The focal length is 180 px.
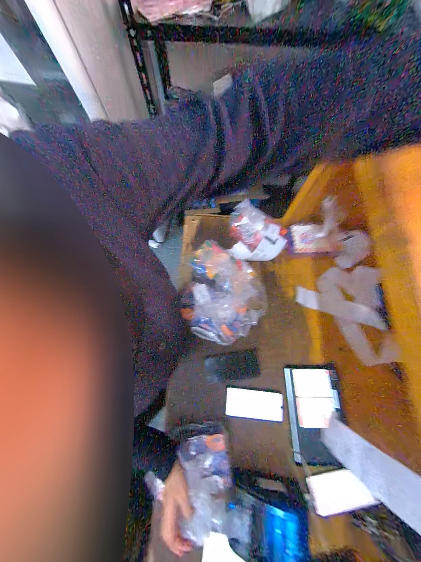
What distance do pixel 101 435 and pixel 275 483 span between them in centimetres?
55.2

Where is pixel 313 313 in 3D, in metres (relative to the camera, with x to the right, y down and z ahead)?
(0.345, 0.107, 0.597)

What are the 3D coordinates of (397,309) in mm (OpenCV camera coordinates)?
(583, 90, 557)

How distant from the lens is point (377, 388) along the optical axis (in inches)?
20.03

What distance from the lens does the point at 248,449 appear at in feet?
1.53

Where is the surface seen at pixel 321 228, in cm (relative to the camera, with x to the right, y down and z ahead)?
(38.0, -18.1, 61.5)

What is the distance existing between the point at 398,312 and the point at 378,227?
273 mm

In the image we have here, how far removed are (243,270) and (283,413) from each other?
0.43m

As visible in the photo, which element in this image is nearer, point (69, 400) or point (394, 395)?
point (69, 400)

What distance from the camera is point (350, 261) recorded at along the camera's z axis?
628 millimetres

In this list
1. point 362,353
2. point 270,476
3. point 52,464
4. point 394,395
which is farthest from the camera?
point 362,353

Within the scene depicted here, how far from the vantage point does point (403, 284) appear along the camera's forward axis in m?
0.55

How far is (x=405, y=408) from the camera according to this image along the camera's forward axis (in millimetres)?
458

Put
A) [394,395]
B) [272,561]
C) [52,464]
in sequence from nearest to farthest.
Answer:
[52,464], [272,561], [394,395]

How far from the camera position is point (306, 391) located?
53.4 cm

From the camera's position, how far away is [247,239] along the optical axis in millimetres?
626

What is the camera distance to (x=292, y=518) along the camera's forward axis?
1.243 ft

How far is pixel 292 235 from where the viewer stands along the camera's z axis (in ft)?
2.04

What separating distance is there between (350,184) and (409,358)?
52.6 centimetres

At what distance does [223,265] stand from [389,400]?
1.902 feet

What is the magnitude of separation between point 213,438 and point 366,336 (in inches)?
22.04

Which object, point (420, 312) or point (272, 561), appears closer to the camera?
point (272, 561)

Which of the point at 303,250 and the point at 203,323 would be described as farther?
the point at 303,250
